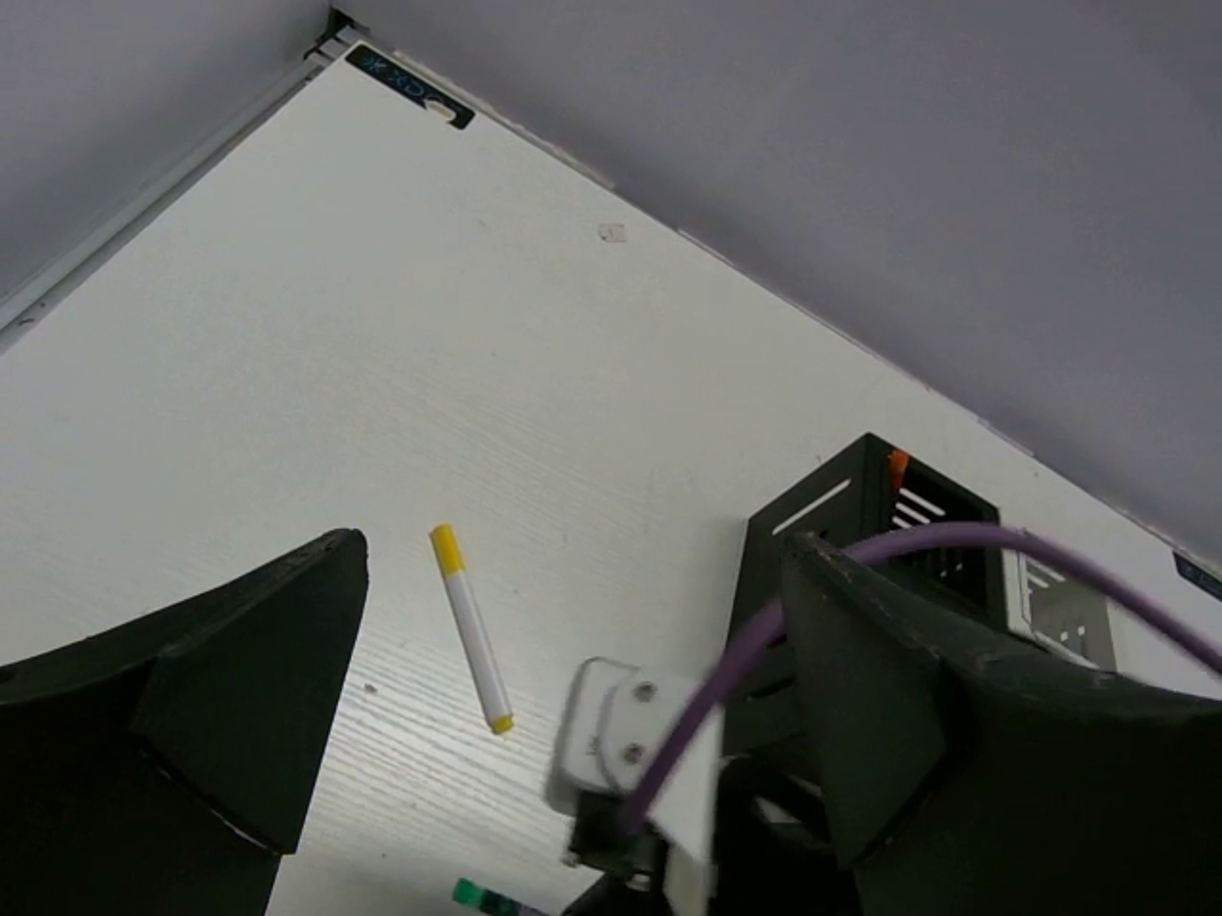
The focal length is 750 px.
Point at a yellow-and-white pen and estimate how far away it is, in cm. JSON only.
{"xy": [489, 687], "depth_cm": 41.2}
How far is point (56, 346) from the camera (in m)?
0.405
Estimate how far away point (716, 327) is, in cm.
66.0
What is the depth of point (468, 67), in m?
0.674
